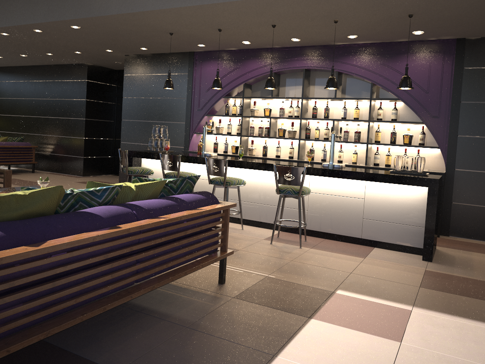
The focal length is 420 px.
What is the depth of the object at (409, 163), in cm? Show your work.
Edges: (408, 156), (408, 171)
True size ≈ 18.3 cm
Size in the image = 171 - 156 = 15 px
Distance = focal length · true size / size in the image = 420 · 18.3 / 15 = 512.4 cm
